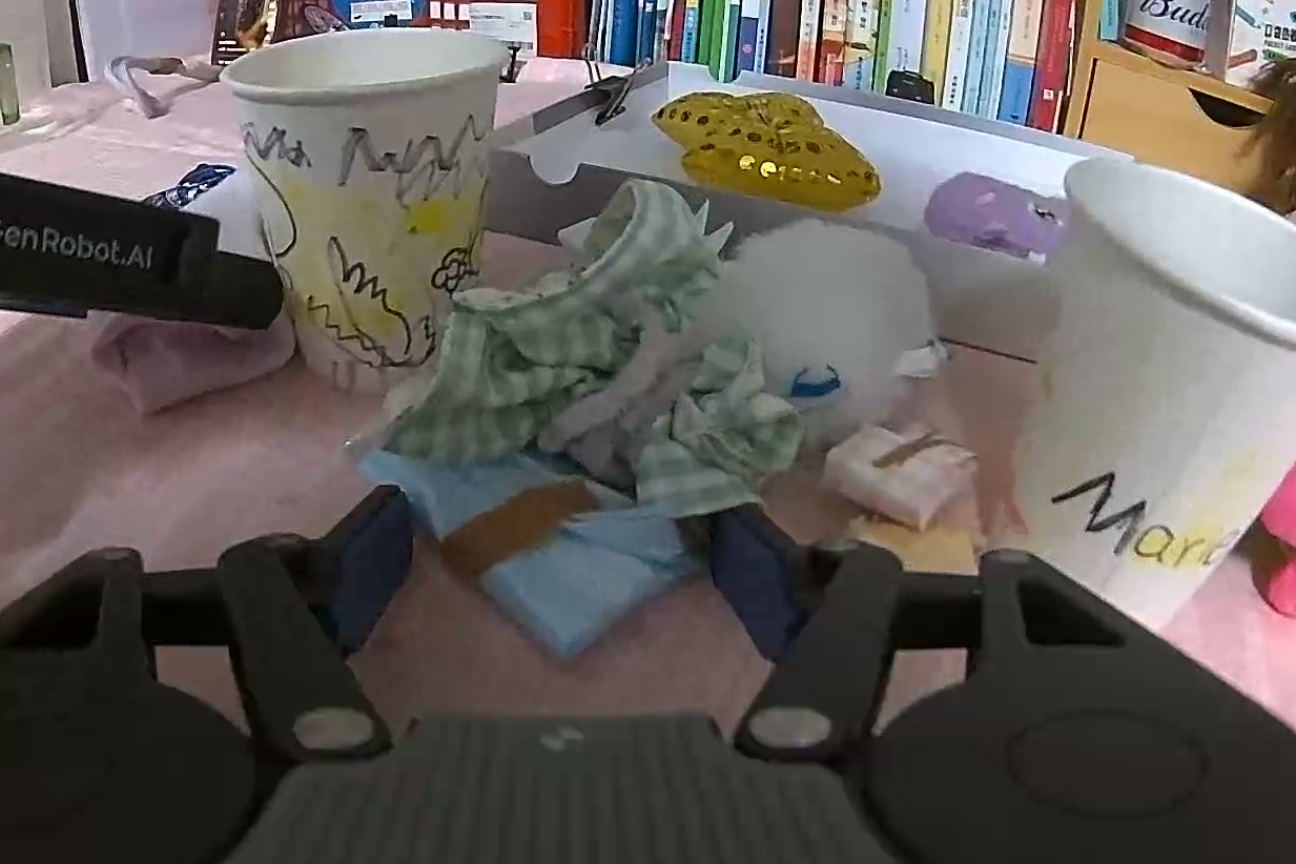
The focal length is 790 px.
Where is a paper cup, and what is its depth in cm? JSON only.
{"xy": [366, 131], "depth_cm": 17.4}
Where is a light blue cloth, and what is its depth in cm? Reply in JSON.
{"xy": [612, 558], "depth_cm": 15.1}
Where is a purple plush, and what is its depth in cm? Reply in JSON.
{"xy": [980, 212], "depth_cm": 26.7}
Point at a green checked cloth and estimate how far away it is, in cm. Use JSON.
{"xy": [518, 354], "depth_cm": 15.6}
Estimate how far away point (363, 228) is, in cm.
18.8
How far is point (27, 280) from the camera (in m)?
0.108
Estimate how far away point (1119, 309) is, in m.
0.109
